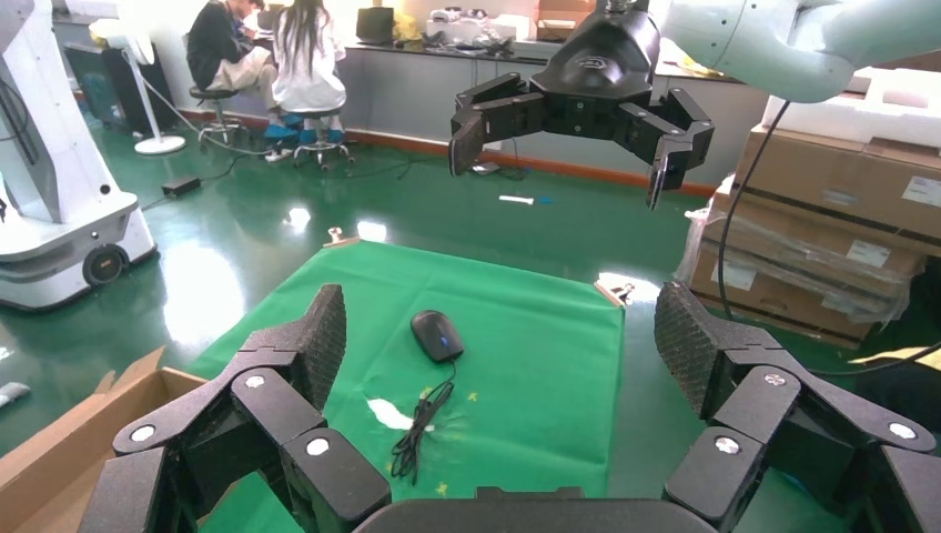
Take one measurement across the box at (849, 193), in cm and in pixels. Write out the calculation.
True span ≈ 27.9 cm
Endpoints: (842, 228), (860, 143)
Apparent span = √((860 - 842)² + (228 - 143)²) = 87 px
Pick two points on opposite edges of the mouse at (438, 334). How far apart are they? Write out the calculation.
True span ≈ 5.8 cm
Endpoints: (419, 345), (454, 327)
Apparent span = √((454 - 419)² + (345 - 327)²) = 39 px
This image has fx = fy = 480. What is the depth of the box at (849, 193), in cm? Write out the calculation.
Distance = focal length · true span / apparent span = 480 · 27.9 / 87 = 153.9 cm
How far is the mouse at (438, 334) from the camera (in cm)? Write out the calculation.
Distance = focal length · true span / apparent span = 480 · 5.8 / 39 = 71.4 cm
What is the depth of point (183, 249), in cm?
254.4
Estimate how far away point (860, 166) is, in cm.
152.7
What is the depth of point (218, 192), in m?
3.11
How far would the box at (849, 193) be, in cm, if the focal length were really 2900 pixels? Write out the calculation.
Distance = focal length · true span / apparent span = 2900 · 27.9 / 87 = 930.0 cm
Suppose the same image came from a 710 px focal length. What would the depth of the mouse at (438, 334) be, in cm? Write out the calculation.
Distance = focal length · true span / apparent span = 710 · 5.8 / 39 = 105.6 cm
